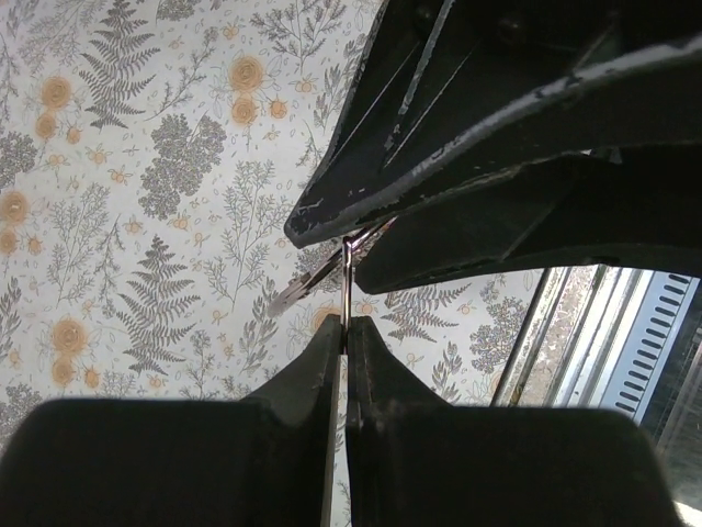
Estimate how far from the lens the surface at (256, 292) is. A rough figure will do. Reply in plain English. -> Around 462 mm.
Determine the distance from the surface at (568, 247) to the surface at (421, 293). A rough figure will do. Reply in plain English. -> 322 mm or so.
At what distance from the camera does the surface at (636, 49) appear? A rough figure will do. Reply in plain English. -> 71 mm or so.
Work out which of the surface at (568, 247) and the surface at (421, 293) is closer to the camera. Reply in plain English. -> The surface at (568, 247) is in front.
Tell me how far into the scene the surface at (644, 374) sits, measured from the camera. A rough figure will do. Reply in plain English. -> Approximately 405 mm.
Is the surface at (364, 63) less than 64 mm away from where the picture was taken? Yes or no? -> no
